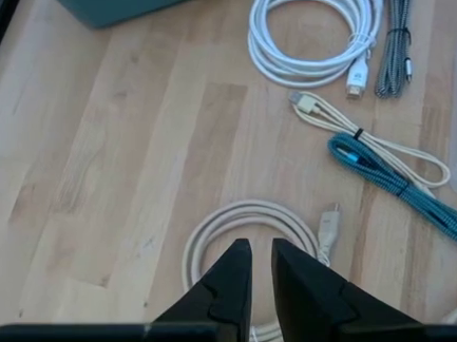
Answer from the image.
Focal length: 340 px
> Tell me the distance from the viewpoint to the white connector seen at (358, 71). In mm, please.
363 millimetres
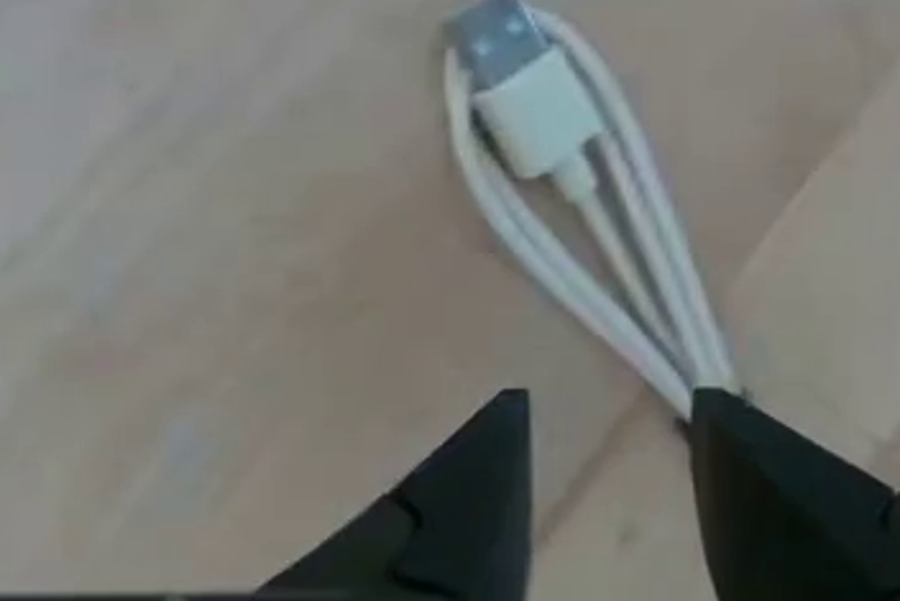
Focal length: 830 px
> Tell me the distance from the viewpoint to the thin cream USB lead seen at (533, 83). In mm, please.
132 millimetres
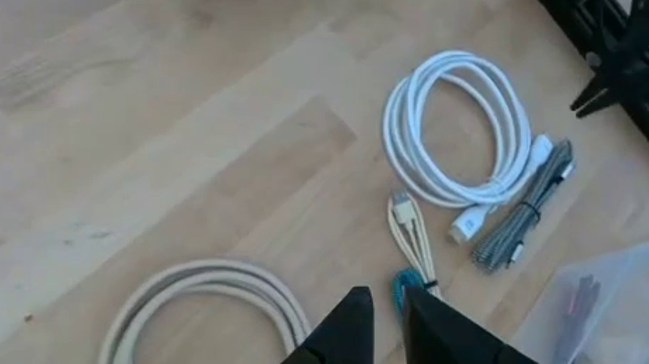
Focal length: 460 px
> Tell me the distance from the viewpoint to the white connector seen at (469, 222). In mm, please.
388 millimetres
